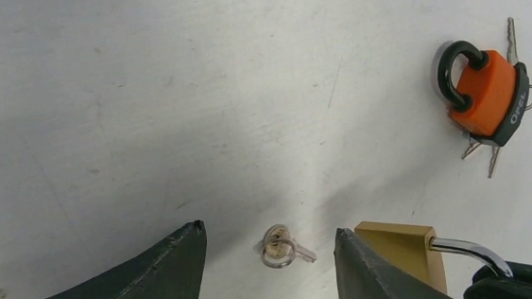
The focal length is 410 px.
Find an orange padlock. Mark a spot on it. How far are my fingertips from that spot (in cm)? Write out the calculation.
Where the fingertips would meet: pixel (268, 234), depth: about 14.9 cm
Orange padlock: pixel (489, 95), depth: about 22.2 cm
Forward = object depth - fingertip depth = 22.2 - 14.9 = 7.3 cm
Right of the fingertips: about 11.8 cm
Down from the fingertips: about -6.7 cm
Distance = sqrt(forward^2 + right^2 + down^2) = sqrt(7.3^2 + 11.8^2 + (-6.7)^2) = 15.4 cm
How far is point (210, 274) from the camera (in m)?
0.161
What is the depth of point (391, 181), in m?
0.220
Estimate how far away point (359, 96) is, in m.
0.188
